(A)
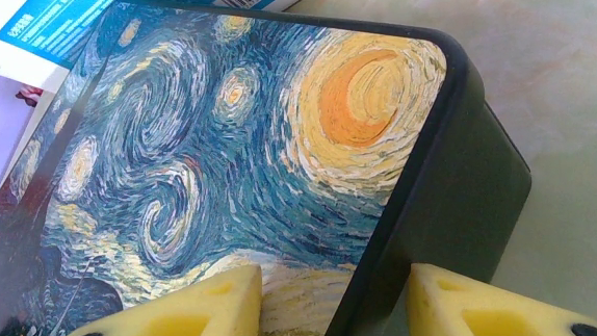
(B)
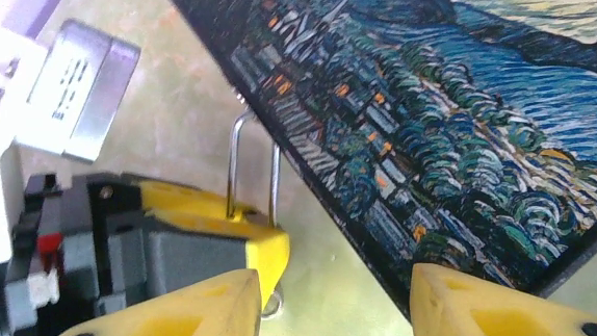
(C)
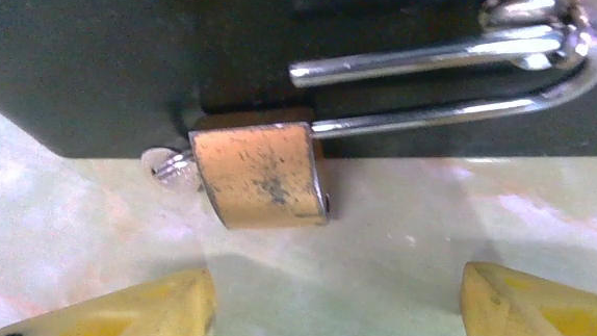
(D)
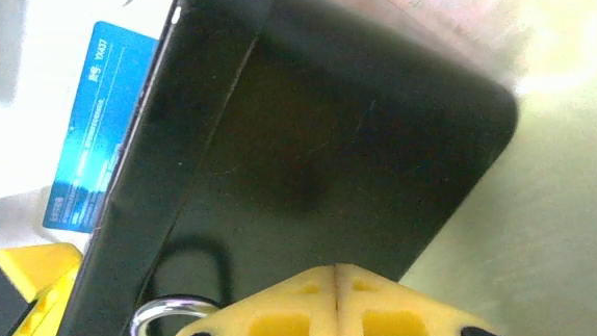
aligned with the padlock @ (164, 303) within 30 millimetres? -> no
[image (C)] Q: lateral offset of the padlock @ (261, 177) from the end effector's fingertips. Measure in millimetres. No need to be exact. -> left 16 millimetres
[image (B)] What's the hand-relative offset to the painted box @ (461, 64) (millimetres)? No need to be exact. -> right 36 millimetres / up 40 millimetres / forward 43 millimetres
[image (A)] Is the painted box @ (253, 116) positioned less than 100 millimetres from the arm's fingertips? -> yes
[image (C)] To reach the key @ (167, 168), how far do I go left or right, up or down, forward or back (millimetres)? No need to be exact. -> left 45 millimetres / up 17 millimetres / forward 24 millimetres
